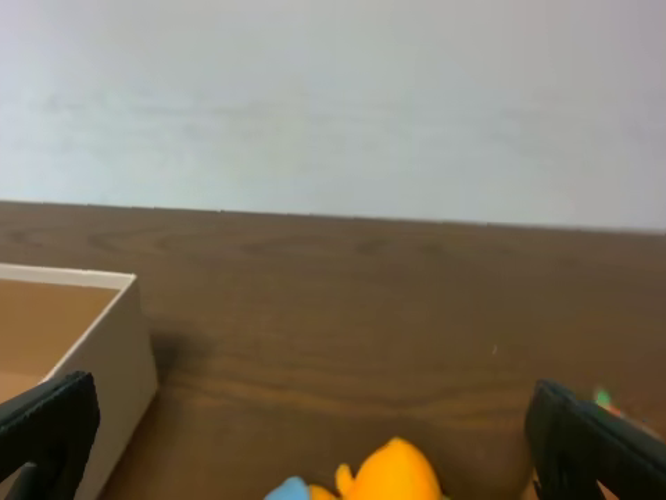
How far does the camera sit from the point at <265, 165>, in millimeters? That's 590 mm.
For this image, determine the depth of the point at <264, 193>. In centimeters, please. Its depth is about 61.0 cm.
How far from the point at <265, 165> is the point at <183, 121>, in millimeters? Straight line: 119 mm.
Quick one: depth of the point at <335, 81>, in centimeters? Looks like 53.4 cm.
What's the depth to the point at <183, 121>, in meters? I'd estimate 0.567 m.
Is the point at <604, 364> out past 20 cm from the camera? Yep.
